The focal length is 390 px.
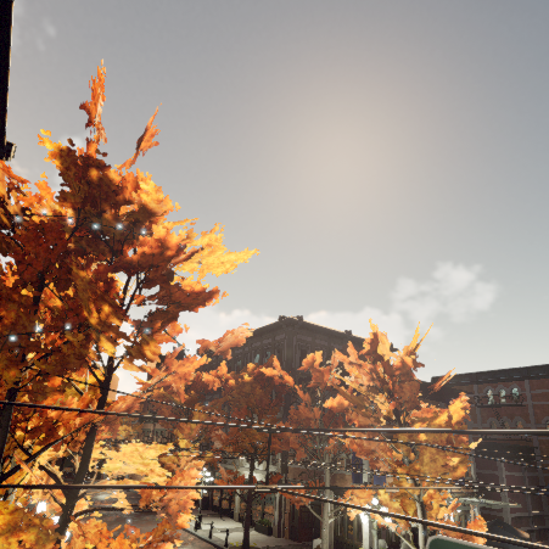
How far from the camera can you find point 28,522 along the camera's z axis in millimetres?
5075

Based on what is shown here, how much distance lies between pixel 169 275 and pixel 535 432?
667 centimetres

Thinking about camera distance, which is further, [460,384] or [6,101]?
[460,384]

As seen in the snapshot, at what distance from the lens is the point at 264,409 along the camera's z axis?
2146 cm

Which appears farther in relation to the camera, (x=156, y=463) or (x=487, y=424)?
(x=487, y=424)

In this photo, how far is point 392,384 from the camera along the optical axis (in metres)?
13.2

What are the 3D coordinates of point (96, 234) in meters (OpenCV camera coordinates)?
(-3.54, -0.75, 7.79)

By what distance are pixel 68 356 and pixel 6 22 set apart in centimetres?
819

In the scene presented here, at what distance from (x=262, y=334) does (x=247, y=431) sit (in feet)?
36.6

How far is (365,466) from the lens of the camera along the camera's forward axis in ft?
64.1

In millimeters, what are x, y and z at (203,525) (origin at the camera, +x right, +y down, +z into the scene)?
(-4795, 17065, 24783)

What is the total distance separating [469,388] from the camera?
33.3 m

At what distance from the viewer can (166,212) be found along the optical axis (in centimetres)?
784

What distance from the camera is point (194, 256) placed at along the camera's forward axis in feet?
29.1

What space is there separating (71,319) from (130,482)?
3.59 m

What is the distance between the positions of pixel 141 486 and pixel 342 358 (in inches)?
509

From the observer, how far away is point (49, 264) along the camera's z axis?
6.13 meters

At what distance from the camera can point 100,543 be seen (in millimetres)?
5357

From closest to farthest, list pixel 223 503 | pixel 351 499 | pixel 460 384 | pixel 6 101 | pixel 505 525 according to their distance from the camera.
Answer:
pixel 6 101 < pixel 351 499 < pixel 505 525 < pixel 223 503 < pixel 460 384

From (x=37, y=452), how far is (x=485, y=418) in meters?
34.3

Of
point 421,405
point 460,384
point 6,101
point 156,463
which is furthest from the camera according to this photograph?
point 460,384

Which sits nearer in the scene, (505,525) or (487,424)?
(505,525)

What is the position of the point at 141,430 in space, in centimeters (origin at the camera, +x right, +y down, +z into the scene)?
(-1650, 1954, 4640)
